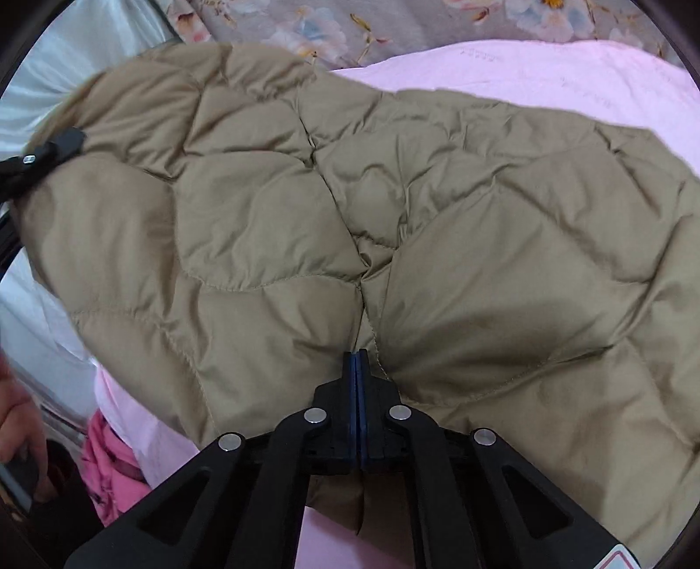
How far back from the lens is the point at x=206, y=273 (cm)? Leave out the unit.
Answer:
12.9
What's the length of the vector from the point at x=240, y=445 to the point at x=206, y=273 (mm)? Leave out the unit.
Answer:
96
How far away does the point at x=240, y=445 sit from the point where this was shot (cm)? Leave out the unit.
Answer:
6.1
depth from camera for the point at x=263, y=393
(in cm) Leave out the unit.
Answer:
10.0
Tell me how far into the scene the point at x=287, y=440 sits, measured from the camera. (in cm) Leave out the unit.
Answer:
6.3
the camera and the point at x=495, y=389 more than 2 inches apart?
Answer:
Yes
